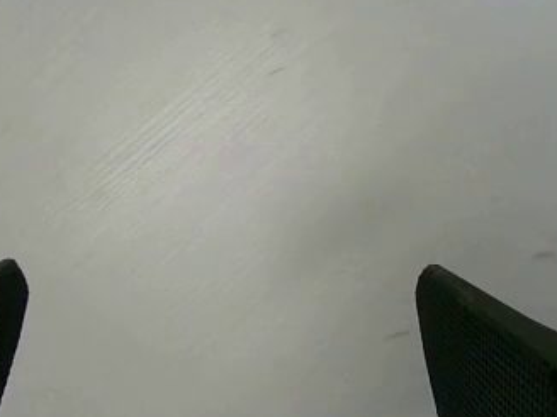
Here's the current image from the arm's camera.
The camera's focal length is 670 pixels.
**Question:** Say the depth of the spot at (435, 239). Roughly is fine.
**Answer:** 36 cm from the camera.

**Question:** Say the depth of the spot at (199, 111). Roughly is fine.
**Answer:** 38 cm from the camera.

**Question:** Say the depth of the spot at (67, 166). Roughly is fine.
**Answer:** 39 cm from the camera.

